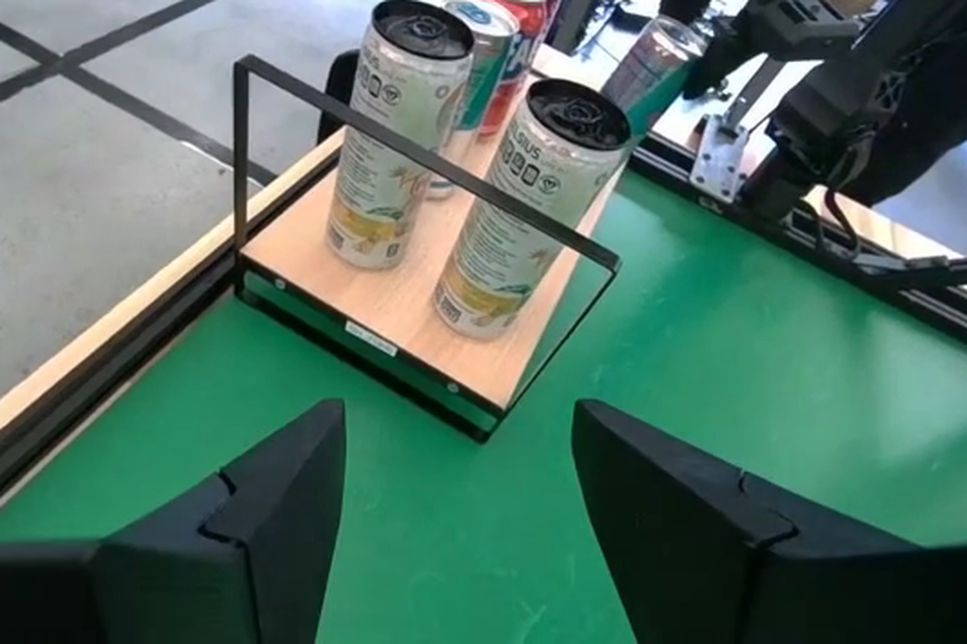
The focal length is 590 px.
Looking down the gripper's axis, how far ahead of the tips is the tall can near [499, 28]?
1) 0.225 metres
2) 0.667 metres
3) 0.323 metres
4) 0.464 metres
3
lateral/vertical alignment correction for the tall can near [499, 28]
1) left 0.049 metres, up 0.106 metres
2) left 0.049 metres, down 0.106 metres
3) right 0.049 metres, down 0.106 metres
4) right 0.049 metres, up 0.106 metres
4
